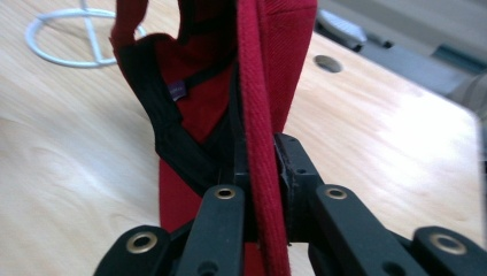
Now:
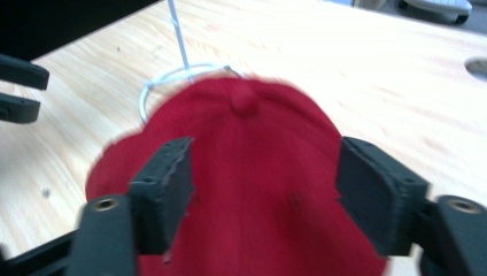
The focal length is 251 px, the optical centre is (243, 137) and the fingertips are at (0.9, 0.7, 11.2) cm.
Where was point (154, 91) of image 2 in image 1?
[49, 26]
